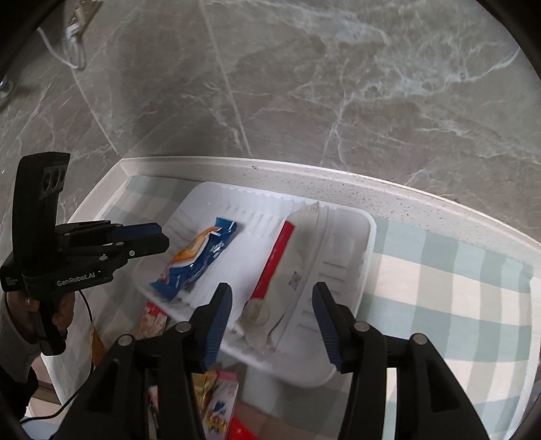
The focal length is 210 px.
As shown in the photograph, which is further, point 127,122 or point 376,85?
point 127,122

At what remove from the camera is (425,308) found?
6.63 inches

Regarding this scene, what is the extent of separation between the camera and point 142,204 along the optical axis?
0.38 metres

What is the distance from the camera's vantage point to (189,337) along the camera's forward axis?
0.231ft

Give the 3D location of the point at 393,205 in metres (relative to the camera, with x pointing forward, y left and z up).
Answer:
(0.215, -0.146, 0.032)

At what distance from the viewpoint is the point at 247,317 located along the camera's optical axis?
172mm

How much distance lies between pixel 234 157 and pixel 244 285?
187 mm

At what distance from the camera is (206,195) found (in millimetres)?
319

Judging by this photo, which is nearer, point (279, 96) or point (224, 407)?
point (224, 407)

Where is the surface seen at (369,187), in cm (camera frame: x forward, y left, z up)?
(21.5, -11.3, 5.2)

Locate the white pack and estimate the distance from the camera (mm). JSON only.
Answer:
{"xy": [287, 270], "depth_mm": 205}

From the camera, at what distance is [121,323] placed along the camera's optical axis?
22.7 centimetres

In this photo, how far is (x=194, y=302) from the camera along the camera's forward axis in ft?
0.76

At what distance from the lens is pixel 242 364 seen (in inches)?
7.11

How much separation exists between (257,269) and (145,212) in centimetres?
27.9

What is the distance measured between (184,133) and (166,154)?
0.321 ft

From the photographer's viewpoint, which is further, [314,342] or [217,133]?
[217,133]

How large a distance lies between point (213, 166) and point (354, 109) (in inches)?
8.96
